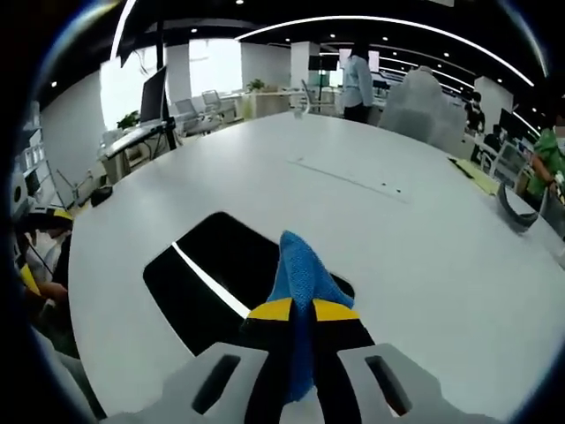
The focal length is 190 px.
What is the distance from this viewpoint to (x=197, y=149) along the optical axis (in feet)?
1.802

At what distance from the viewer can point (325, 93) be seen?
12.655 feet

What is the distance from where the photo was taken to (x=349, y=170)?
15.58 inches

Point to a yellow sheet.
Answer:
[477, 177]

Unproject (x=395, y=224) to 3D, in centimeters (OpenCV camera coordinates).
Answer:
(16.4, 1.4, 26.0)

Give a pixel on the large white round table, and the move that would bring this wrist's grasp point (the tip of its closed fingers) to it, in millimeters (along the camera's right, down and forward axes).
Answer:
[371, 221], offset (111, -47, 140)

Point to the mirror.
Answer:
(207, 278)

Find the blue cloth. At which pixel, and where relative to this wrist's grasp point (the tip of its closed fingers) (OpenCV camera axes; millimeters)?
(300, 269), offset (-5, -18, 0)

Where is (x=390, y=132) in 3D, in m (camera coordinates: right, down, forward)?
(0.471, -0.399, 0.729)

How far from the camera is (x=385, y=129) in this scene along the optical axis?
827 mm

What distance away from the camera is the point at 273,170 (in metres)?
0.392

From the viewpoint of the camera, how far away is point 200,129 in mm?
2647

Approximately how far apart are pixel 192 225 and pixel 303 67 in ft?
22.774

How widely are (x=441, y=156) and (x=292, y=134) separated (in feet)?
2.042

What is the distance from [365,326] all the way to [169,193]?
1.382ft

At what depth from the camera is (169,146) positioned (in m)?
0.734

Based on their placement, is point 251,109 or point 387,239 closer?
point 387,239

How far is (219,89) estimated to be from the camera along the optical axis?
4175 millimetres

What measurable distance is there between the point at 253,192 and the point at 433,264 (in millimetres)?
315

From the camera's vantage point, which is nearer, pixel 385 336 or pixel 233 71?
pixel 385 336

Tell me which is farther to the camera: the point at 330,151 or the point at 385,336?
the point at 330,151
